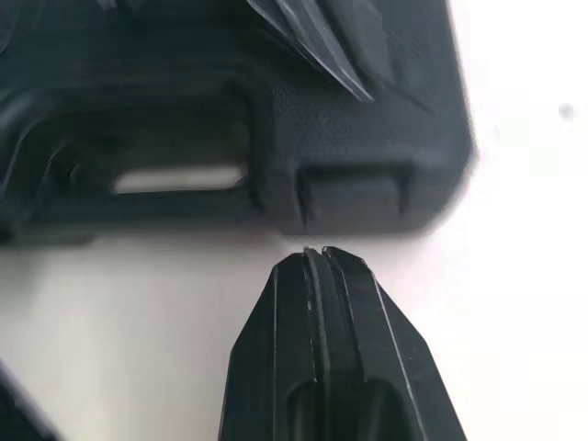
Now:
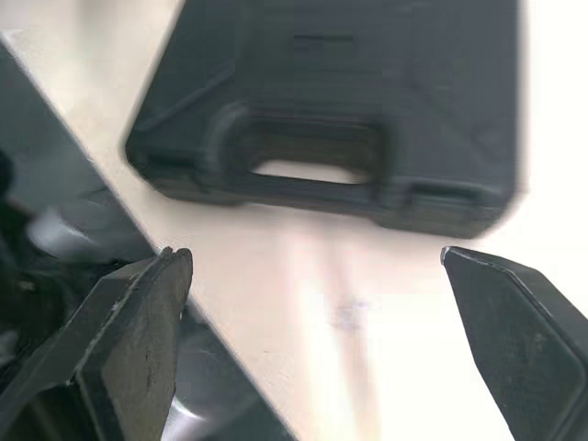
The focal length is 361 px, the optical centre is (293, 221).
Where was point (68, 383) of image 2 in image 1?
on the gripper
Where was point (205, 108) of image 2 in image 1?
out of view
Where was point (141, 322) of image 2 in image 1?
on the gripper
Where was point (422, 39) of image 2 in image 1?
out of view
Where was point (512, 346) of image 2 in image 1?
on the gripper
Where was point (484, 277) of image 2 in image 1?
on the gripper
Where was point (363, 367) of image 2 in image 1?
out of view
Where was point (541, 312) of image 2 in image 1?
on the gripper
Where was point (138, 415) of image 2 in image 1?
on the gripper
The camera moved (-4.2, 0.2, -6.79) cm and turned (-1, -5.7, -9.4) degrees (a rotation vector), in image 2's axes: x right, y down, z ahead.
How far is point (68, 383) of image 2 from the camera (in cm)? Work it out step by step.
Same point in image 1: it moves with the camera, so can't triangulate
Depth by eye ≈ 5.1 cm
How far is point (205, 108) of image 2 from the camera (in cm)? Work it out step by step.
Same point in image 1: out of view, so can't triangulate
Depth by eye ≈ 21.3 cm
